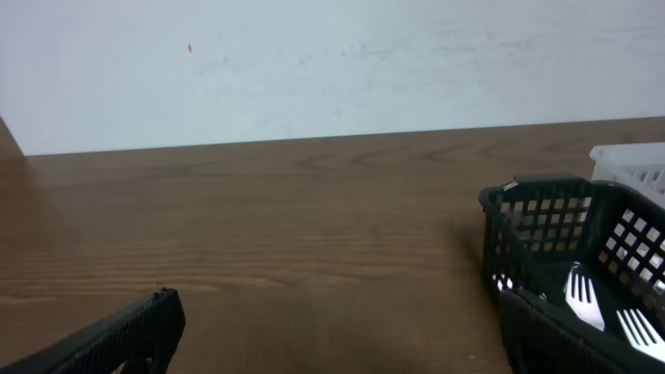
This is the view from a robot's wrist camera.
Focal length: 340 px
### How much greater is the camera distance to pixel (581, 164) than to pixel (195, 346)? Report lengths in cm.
Around 21.8 centimeters deeper.

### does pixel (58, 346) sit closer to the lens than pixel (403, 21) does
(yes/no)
Yes

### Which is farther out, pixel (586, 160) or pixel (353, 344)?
Pixel (586, 160), I'd say.

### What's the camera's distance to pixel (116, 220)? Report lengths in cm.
Around 42.3 centimeters.

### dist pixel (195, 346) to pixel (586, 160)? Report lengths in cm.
Looks like 55.8 centimeters.

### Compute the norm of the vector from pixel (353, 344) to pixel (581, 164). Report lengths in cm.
Close to 43.7 centimeters.

